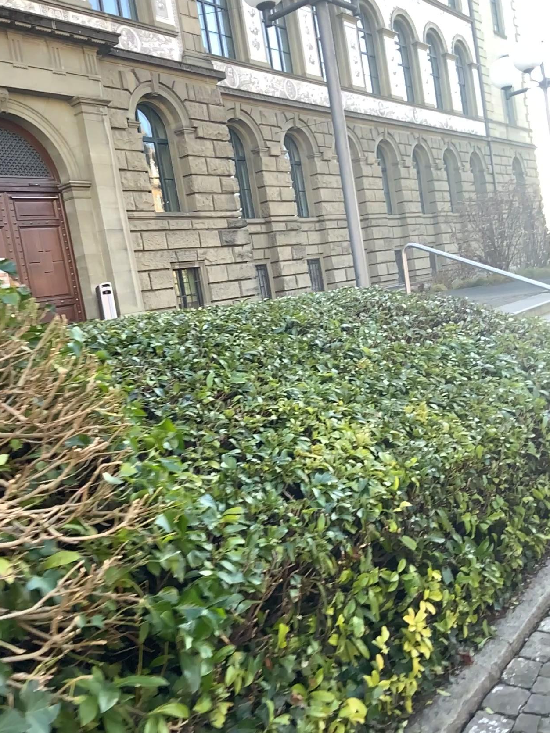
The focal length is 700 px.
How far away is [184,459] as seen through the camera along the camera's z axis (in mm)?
2408

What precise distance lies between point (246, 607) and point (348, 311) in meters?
2.56

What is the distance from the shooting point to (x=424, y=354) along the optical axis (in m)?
3.86

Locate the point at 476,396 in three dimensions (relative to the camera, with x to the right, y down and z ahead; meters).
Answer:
(1.03, 0.16, 3.55)

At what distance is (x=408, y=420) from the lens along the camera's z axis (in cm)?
308

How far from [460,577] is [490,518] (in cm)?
35

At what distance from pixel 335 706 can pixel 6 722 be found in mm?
1033

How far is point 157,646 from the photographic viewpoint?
1.98 meters

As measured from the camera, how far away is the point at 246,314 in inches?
151

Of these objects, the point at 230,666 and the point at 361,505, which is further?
the point at 361,505

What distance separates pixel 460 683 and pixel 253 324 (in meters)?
1.91

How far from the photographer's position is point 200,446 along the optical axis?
7.95ft

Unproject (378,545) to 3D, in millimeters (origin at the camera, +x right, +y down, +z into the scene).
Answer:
(357, 617, 2423)

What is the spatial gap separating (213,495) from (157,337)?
1159 millimetres

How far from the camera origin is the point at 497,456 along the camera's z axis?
3.28m

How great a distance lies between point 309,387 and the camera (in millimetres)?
3038

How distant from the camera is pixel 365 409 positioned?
3026 millimetres

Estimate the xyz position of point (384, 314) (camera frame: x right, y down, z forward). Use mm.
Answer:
(692, -326, 4383)

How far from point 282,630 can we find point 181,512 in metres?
0.50
